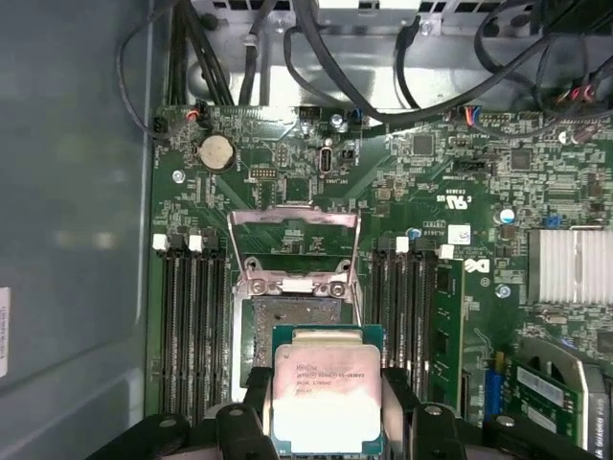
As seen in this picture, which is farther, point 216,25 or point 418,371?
point 216,25

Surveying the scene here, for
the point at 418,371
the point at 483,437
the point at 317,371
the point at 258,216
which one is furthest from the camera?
the point at 418,371

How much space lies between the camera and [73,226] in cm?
16.0

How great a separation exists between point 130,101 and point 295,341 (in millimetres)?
156

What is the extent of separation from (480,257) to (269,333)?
0.432 feet

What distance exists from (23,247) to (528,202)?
0.250 m

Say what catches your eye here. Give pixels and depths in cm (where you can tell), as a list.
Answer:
- cpu cover [295, 218]
- finned heatsink [572, 264]: 21.0 cm

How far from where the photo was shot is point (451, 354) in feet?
0.639

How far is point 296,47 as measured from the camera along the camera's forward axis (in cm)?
24.3

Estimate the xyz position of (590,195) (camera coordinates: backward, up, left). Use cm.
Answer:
(-22.1, 2.3, -16.8)

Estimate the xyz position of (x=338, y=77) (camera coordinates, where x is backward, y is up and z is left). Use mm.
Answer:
(-182, 75, -16)

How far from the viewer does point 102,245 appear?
0.184 metres

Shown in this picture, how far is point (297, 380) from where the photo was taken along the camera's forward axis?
15.2cm

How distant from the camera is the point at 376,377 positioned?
152mm

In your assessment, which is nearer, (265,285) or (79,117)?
(79,117)

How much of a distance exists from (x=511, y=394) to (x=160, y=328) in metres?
0.199

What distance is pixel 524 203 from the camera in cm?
22.3

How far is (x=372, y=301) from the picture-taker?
22.3 cm
